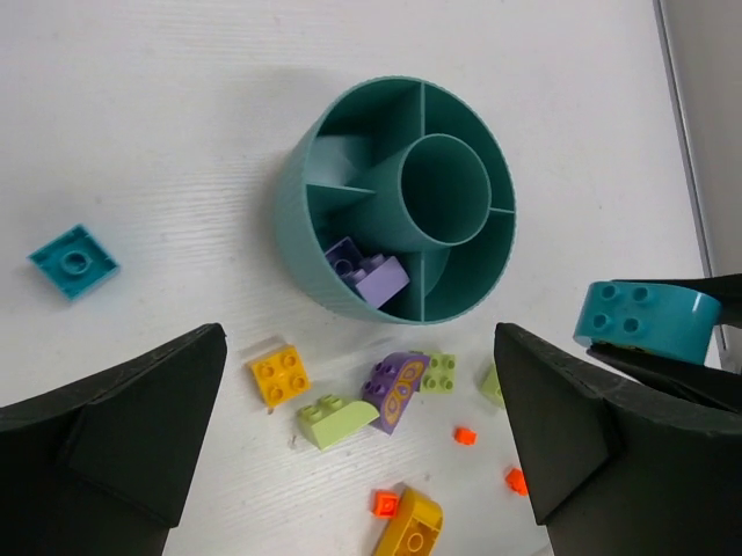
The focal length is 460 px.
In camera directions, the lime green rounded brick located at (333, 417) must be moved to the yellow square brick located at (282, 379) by 0.034 meters to the left, 0.026 meters up and 0.002 meters back.
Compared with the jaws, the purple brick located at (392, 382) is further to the right in the image.
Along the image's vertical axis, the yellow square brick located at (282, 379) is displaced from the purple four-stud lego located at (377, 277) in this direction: down.
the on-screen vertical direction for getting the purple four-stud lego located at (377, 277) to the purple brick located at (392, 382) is down
